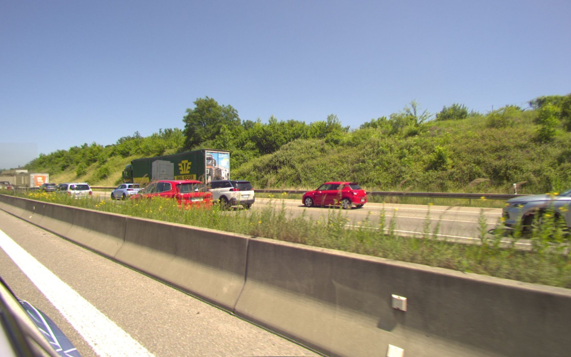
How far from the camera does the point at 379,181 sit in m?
24.9

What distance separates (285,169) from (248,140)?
491 inches

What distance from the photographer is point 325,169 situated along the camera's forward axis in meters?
30.4

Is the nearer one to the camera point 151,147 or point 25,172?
point 25,172

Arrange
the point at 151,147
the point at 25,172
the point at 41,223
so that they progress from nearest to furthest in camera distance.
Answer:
1. the point at 41,223
2. the point at 25,172
3. the point at 151,147

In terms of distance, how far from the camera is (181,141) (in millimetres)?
67250

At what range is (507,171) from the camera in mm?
19769

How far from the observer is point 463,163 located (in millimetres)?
22476

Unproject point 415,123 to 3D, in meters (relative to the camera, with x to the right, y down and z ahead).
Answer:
(13.65, -5.31, 30.04)

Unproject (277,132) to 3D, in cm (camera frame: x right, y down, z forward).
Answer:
(-56, -610, 4179)

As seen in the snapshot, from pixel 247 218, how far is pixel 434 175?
16025 mm

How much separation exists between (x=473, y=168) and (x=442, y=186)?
2493 mm

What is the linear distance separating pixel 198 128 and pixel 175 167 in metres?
32.8

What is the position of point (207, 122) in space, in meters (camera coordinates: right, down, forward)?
(-14.07, -10.35, 56.99)

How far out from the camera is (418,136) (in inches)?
1188

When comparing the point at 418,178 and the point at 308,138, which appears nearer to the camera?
the point at 418,178

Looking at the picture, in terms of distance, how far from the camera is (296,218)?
13.3m

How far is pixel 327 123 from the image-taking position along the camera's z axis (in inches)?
1484

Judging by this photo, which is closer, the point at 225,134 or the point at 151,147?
the point at 225,134

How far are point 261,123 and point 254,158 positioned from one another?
24.2 feet

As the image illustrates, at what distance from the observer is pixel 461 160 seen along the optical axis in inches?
903

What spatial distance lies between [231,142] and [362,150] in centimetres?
2124

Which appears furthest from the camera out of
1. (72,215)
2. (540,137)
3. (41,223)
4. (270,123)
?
(270,123)
